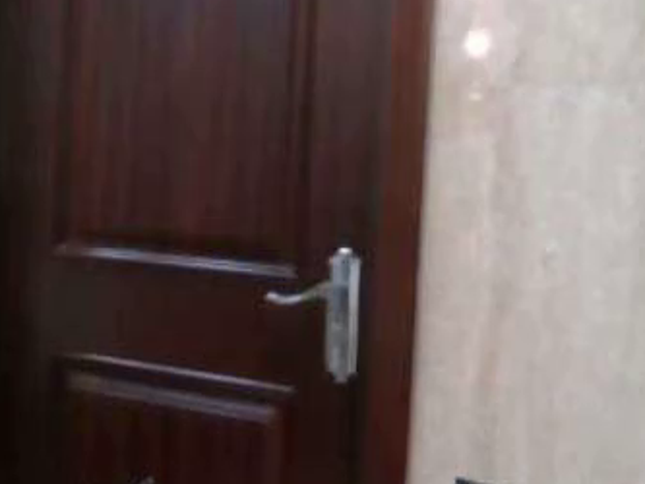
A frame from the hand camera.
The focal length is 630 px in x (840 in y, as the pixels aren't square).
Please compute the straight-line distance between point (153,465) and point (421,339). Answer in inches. 19.3
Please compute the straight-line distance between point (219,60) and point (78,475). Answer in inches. 23.0
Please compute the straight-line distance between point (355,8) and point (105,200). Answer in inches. 18.5
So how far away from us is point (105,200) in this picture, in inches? 41.1
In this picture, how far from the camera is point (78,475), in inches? 41.6
